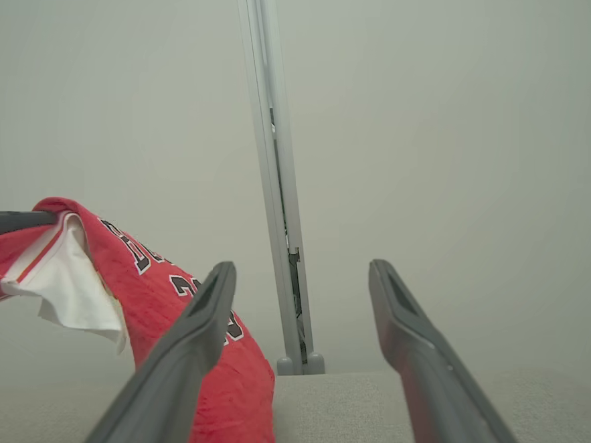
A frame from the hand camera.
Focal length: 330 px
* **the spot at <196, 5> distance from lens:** 72 cm
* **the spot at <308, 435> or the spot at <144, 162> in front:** the spot at <308, 435>
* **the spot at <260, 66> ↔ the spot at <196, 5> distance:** 19 cm
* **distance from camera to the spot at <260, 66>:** 72 cm
